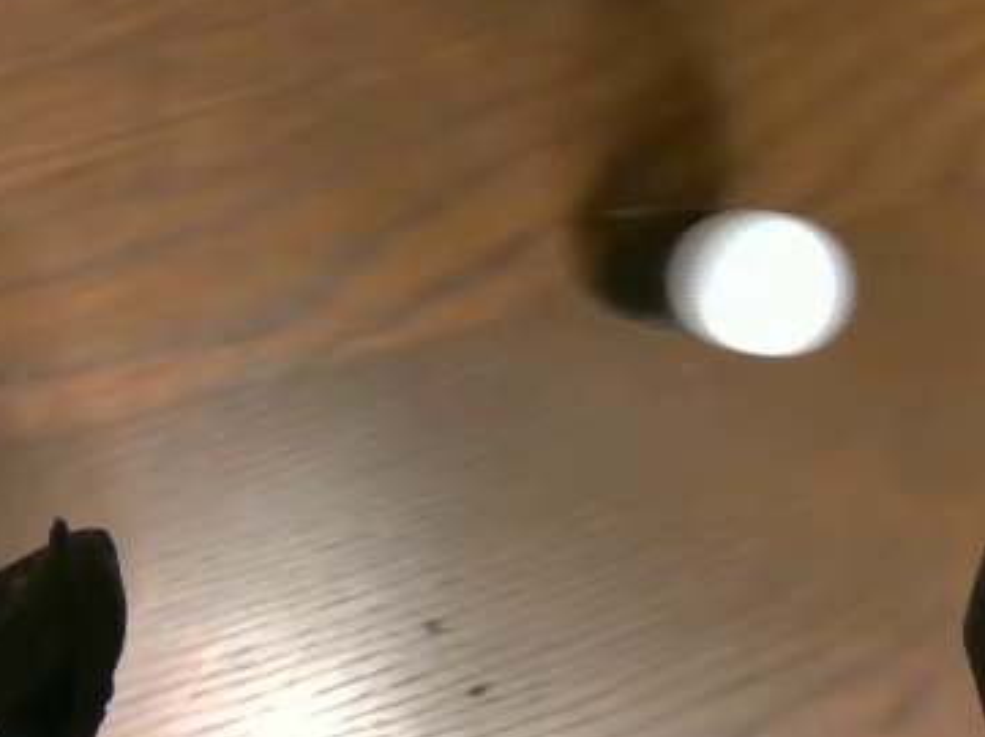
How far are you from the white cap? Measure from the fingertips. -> ~10.4 centimetres.
